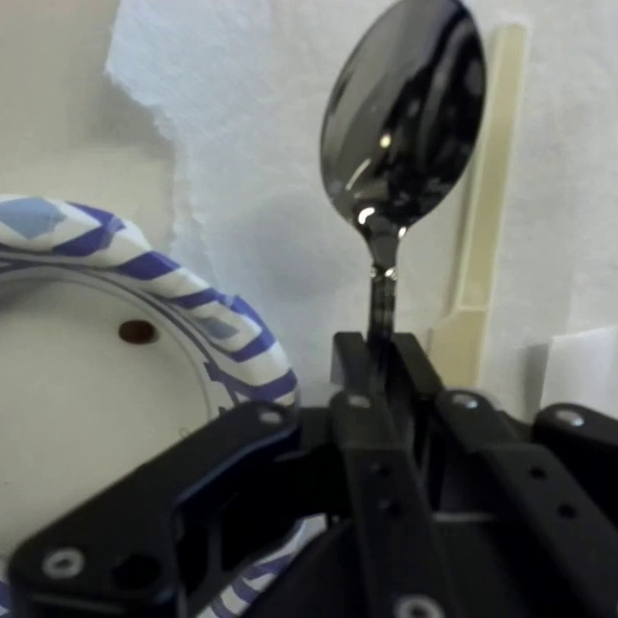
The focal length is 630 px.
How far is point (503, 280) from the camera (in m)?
0.20
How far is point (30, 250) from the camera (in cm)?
15.2
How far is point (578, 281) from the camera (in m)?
0.20
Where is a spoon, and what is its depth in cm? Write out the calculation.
Pixel: (403, 110)
Endpoints: (321, 153), (442, 199)
Size in pixels = sqrt((442 - 321)^2 + (199 - 153)^2) = 129 px
Actual size ≈ 3.1 cm
Depth = focal length * actual size / size in pixels = 630 * 3.1 / 129 = 15.1 cm
